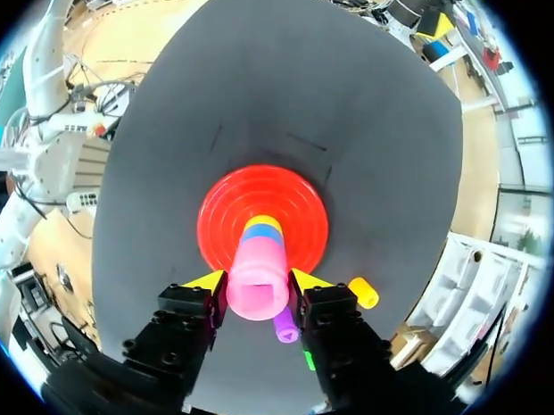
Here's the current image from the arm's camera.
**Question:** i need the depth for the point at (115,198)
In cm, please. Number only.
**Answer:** 22.8

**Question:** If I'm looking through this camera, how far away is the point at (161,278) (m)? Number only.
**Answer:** 0.248

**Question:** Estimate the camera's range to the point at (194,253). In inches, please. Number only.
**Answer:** 9.7

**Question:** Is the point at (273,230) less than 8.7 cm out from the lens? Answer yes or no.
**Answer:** No

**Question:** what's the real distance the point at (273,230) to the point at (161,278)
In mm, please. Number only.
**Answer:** 218

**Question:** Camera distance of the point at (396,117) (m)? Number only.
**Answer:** 0.236

